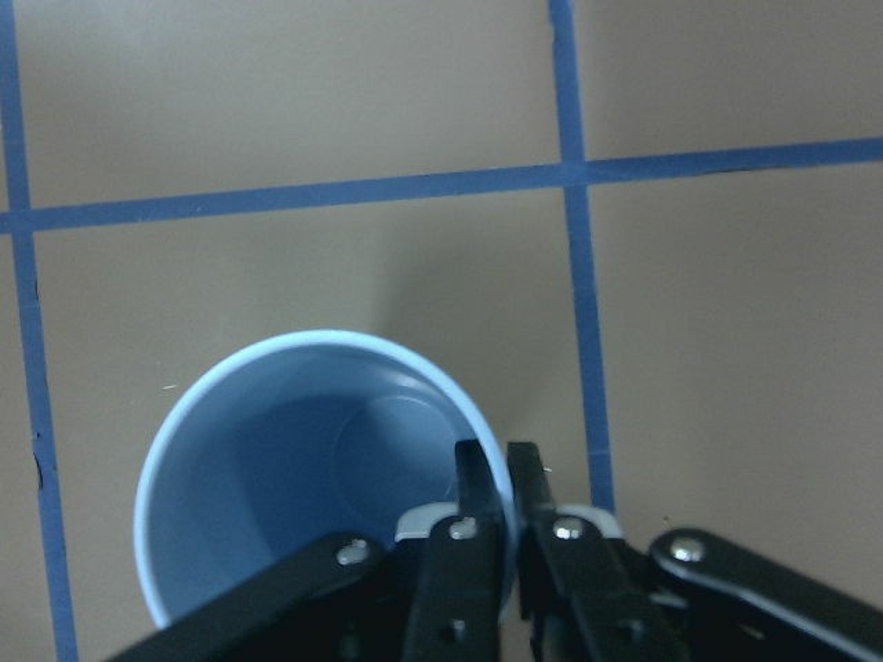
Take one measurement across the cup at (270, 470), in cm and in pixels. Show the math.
Physical size: about 8.3 cm
Edge pixels: (134, 500), (486, 423)
Size in the image = sqrt((486 - 134)^2 + (500 - 423)^2) = 360 px
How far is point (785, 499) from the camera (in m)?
0.251
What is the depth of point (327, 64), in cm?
25.4
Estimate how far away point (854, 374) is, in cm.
24.9
